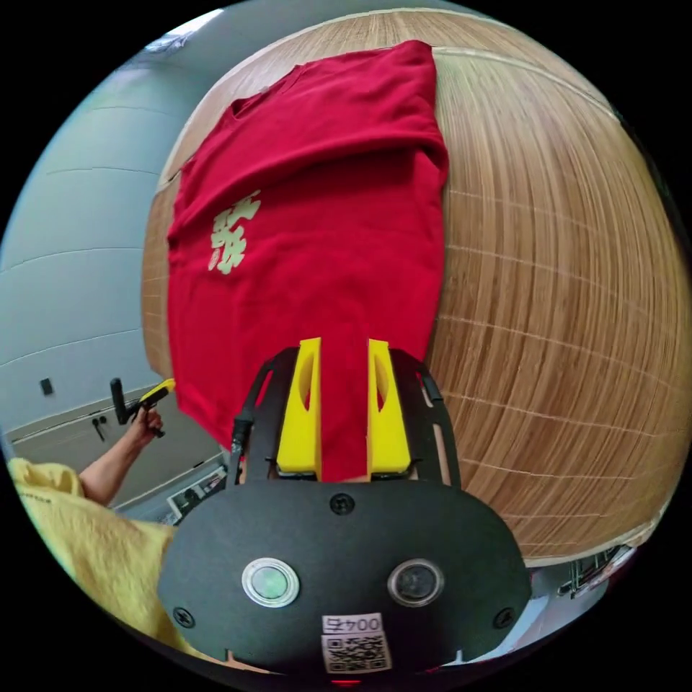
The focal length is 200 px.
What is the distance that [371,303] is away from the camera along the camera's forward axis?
16.0 cm

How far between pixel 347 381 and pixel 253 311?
136 millimetres

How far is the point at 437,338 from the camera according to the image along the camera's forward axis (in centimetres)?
14.7

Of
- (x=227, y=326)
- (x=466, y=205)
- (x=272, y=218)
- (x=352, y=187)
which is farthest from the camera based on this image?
(x=227, y=326)

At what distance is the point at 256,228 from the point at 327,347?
0.168m

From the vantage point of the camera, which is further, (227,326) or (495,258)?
(227,326)

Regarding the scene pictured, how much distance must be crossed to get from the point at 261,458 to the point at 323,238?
6.95 inches

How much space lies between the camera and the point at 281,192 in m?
0.178

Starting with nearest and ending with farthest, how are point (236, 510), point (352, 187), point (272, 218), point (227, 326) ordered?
point (236, 510)
point (352, 187)
point (272, 218)
point (227, 326)

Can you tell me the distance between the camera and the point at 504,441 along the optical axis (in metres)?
0.129

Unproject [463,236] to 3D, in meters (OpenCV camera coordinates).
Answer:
(0.091, -0.086, 0.124)

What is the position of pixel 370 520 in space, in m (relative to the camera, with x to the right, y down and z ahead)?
(0.007, 0.044, 0.041)

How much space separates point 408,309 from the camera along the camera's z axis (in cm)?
14.5

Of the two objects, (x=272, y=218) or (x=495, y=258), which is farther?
(x=272, y=218)

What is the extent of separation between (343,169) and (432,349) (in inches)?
7.21

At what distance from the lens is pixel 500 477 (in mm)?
132

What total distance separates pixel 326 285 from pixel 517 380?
179 millimetres

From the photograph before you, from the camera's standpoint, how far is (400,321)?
0.150 metres

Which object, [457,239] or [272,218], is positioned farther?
[272,218]

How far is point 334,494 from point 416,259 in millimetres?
149

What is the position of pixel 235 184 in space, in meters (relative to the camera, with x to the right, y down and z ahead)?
(-0.139, -0.210, 0.183)

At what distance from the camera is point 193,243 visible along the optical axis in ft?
0.936

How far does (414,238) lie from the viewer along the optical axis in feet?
0.436
